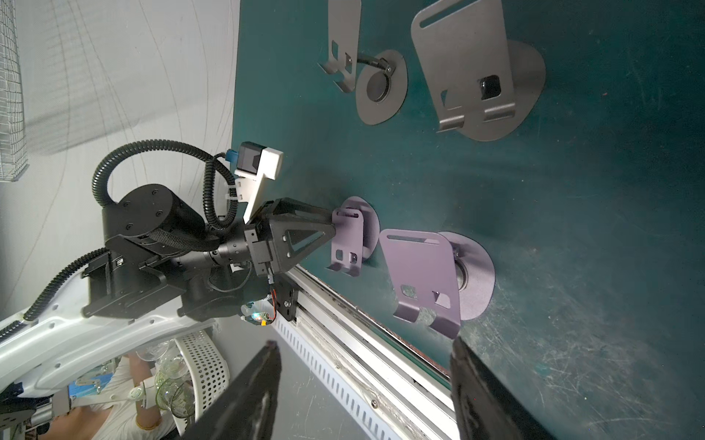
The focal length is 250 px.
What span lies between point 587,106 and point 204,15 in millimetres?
725

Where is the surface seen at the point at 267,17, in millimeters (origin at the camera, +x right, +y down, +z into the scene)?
(-194, -382, 514)

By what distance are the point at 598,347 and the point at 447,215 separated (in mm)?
152

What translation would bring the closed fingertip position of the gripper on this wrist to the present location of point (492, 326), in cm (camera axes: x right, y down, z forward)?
(12.3, 5.0, 14.7)

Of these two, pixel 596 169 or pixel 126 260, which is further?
pixel 126 260

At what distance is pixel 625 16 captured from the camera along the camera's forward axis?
0.178 metres

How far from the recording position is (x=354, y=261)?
0.343 m

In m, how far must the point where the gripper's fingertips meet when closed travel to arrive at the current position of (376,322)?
0.260

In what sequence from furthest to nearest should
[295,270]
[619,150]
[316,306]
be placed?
[295,270]
[316,306]
[619,150]

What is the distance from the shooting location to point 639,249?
0.176 meters

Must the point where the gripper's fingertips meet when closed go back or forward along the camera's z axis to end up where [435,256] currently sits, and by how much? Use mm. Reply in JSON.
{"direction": "forward", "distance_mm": 88}

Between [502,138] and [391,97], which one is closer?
[502,138]

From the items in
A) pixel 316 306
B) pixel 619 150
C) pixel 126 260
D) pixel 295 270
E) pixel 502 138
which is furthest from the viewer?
pixel 295 270

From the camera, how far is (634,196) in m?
0.177

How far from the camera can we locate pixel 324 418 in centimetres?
41.4

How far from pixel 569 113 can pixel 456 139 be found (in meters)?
0.091

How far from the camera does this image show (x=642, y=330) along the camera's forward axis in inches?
6.92

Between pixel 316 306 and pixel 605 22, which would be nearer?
pixel 605 22

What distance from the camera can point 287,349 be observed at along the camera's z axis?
0.486 meters

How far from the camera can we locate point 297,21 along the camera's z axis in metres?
0.442

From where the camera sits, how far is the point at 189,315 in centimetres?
39.3

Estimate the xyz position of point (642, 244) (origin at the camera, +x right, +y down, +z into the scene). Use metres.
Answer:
(0.199, 0.020, 0.175)

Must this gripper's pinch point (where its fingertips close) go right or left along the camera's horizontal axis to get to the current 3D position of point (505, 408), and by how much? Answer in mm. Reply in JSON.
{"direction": "right", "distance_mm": 29}

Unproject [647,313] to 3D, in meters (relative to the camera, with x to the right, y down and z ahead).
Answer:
(0.201, 0.065, 0.174)

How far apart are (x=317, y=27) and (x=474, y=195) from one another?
1.194ft

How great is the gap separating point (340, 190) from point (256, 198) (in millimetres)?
131

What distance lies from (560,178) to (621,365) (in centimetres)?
13.7
